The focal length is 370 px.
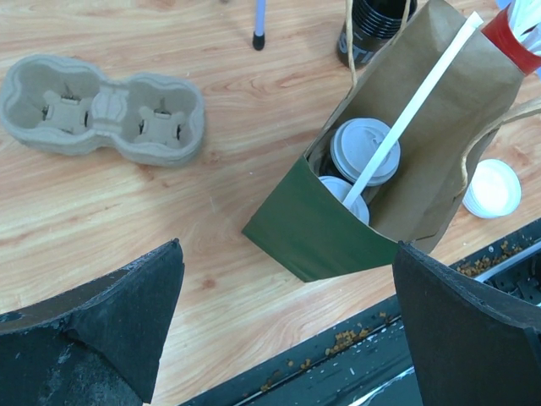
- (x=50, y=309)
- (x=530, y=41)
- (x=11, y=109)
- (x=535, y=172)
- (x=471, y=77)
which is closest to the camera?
(x=50, y=309)

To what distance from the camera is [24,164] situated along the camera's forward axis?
0.460m

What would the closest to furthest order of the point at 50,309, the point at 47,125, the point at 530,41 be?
the point at 50,309
the point at 47,125
the point at 530,41

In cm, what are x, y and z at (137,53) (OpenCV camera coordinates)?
(-19.0, -21.4, 53.4)

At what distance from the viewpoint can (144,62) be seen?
21.01 inches

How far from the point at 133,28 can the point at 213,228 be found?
12.59 inches

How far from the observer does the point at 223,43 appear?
0.571 metres

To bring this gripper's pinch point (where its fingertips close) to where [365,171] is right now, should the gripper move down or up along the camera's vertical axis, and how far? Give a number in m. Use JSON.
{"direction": "up", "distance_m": 0.051}

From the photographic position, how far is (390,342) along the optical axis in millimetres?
495

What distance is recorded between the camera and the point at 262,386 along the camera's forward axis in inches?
17.77

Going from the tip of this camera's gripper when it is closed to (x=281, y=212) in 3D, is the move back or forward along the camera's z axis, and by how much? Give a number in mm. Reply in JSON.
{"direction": "forward", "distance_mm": 196}

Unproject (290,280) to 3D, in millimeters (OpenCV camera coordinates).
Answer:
(27, 104, 490)

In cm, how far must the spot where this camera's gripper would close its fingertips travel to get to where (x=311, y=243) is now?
20.8

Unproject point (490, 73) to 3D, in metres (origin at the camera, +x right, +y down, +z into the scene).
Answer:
(0.206, -0.121, 0.329)

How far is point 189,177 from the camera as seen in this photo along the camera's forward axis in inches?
19.69

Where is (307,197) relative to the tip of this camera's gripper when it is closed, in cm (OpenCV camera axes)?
(2.2, -2.3, 13.8)

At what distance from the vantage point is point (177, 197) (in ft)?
1.603

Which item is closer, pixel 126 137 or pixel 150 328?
pixel 150 328

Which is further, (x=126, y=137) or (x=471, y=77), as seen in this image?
(x=126, y=137)

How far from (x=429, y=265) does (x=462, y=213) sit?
537 mm

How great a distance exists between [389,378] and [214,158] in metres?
0.383

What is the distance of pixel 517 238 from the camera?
594 mm

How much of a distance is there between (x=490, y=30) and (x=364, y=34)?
7.83 inches

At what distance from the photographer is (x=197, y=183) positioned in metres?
0.500

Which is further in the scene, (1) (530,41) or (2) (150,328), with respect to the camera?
(1) (530,41)

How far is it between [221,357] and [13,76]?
39.4cm

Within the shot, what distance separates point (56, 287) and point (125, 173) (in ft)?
0.512
